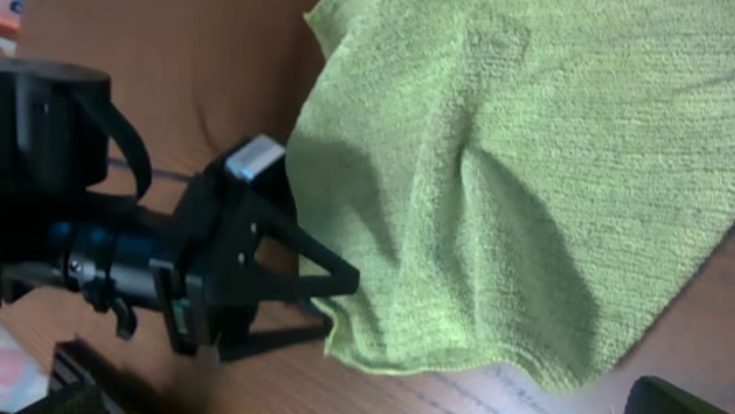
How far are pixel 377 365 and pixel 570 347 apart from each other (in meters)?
0.114

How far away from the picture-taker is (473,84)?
0.285 m

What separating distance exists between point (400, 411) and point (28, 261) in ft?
0.711

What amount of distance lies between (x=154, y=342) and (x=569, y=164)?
0.378 metres

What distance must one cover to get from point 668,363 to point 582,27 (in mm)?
154

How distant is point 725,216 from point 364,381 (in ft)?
0.668

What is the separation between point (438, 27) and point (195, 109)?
0.241 m

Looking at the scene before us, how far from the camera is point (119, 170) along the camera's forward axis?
529mm

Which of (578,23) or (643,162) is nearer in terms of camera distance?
(643,162)

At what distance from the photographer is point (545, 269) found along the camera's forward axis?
0.249 metres

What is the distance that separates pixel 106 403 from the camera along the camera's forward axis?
0.451 m

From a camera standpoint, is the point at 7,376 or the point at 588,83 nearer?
the point at 588,83

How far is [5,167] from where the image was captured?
256mm

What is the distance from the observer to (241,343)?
12.07 inches

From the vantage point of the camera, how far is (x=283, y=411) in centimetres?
35.7

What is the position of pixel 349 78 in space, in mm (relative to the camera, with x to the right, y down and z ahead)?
(-11, -79, 332)

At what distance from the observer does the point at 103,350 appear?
1.709 ft

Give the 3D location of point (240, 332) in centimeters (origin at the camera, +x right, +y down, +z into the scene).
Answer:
(-7.4, 7.3, 30.9)

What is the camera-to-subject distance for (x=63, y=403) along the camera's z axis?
0.081 meters

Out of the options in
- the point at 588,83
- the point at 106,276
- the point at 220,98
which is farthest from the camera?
the point at 220,98

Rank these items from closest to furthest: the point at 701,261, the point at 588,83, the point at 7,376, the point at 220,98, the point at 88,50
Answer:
the point at 701,261 < the point at 588,83 < the point at 220,98 < the point at 88,50 < the point at 7,376

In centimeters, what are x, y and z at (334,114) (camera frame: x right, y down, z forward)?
(-2.1, -5.8, 34.2)

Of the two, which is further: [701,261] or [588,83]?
[588,83]
